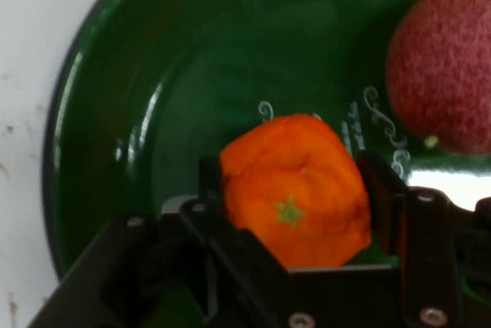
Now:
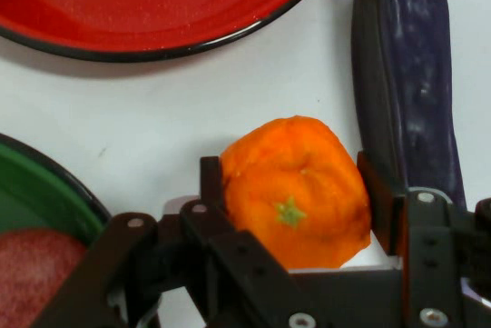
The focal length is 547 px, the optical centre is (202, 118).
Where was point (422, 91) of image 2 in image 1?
out of view
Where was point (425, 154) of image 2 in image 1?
out of view
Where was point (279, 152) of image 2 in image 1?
moved
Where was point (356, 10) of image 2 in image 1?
out of view
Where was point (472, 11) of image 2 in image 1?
out of view
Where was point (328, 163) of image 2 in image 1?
moved
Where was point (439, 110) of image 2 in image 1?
out of view
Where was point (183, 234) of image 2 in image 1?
on the gripper
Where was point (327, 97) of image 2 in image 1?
out of view
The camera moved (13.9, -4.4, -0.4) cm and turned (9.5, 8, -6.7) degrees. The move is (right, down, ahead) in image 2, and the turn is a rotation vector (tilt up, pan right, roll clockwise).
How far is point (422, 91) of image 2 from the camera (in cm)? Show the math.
Match in image 1: out of view, so can't triangulate
Estimated depth ~ 23.9 cm
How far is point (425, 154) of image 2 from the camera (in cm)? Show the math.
Match in image 1: out of view, so can't triangulate
Estimated depth ~ 23.3 cm
